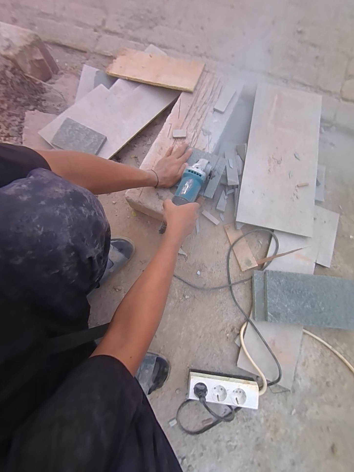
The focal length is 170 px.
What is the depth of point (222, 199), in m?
0.615
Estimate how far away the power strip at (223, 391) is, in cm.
47.4
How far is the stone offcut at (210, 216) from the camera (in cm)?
60.9
